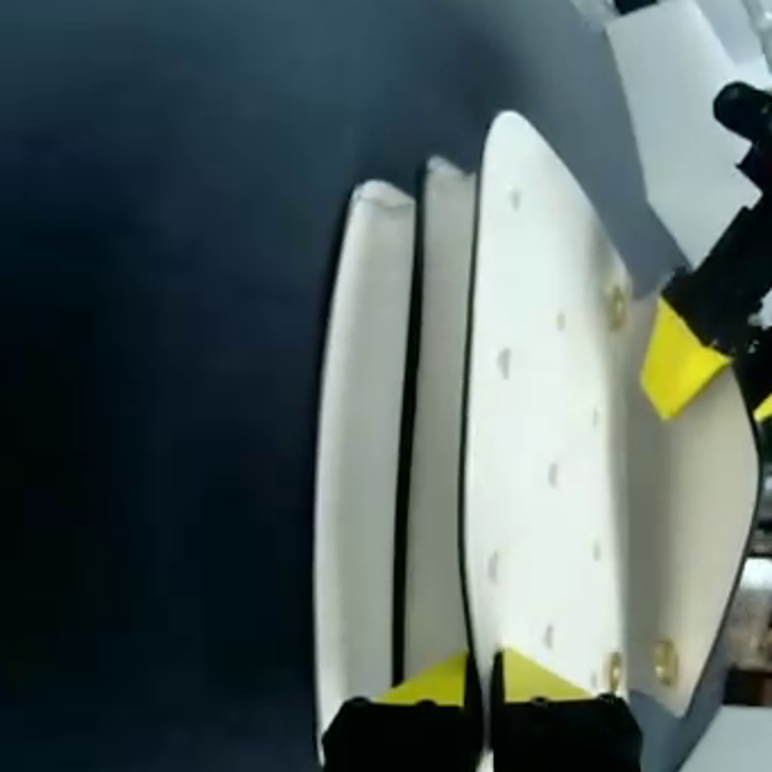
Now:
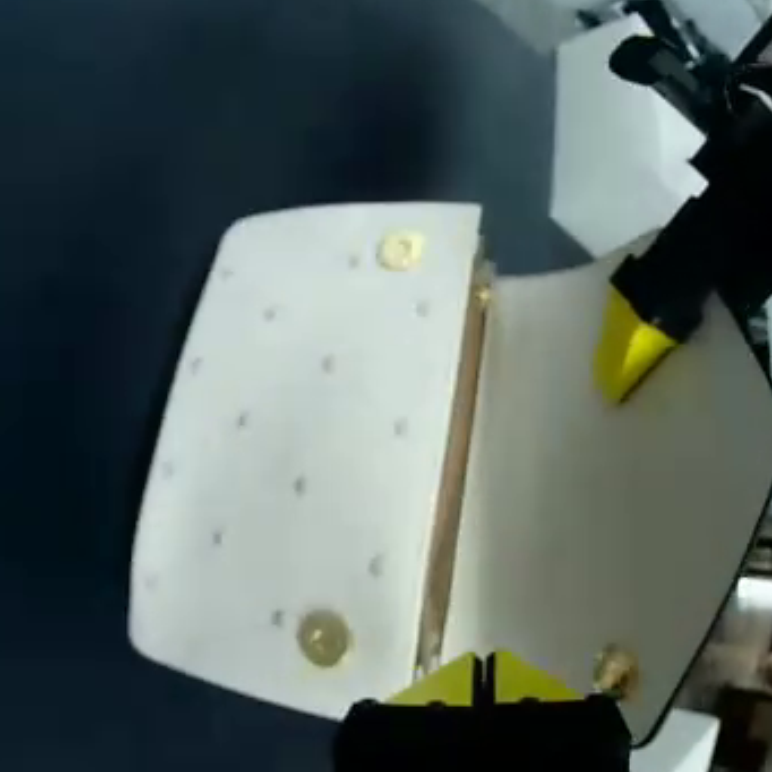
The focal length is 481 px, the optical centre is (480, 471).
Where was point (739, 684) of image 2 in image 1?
[742, 664]
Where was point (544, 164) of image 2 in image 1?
[626, 145]
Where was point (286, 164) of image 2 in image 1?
[428, 96]
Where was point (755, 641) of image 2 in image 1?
[754, 620]
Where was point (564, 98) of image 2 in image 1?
[627, 78]
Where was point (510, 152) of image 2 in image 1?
[603, 129]
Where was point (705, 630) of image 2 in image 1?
moved
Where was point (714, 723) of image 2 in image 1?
out of view
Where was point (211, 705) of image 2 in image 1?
out of view
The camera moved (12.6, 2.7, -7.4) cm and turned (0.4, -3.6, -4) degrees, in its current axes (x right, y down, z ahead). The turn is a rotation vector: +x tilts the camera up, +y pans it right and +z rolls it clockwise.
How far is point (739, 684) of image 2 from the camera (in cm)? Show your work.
Match in image 1: (742, 664)
Lens distortion: too large to triangulate
Depth by eye ≈ 311.6 cm
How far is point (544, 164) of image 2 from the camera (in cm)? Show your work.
Match in image 1: (626, 145)
Lens distortion: too large to triangulate
Depth by eye ≈ 46.1 cm
